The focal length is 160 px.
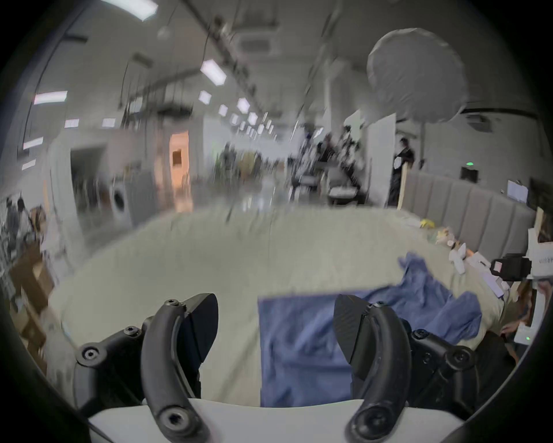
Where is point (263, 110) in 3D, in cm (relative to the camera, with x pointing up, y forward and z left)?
(497.5, 618.3, 58.4)

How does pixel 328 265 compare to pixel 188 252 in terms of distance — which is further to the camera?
pixel 188 252

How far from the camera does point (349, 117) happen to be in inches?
139.05

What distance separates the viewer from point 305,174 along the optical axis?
13.689 feet

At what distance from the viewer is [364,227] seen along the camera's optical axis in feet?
2.647

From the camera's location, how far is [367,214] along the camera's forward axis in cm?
99.9

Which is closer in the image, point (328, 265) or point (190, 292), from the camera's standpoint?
point (190, 292)

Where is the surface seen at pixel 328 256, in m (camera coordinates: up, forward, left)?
(-0.126, 0.575, -0.190)

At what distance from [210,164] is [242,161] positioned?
54.47 inches

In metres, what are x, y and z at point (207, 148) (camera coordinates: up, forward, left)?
(3.135, 6.130, 2.958)

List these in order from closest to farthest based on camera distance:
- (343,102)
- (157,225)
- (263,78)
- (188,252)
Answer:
1. (188,252)
2. (157,225)
3. (343,102)
4. (263,78)

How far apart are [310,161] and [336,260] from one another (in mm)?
3828

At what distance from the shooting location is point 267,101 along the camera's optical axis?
19.824 feet

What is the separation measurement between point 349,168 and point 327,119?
3.808m

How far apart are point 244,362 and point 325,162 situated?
4.211m

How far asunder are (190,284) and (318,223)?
687mm

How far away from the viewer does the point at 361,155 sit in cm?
362.1

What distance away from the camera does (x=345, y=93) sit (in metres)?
4.557

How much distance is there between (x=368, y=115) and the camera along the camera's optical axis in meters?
4.817

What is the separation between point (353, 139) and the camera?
237.5cm

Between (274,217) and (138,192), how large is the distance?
7.246 ft

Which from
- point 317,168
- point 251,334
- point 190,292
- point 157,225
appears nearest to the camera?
point 251,334

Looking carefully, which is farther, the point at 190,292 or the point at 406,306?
the point at 190,292
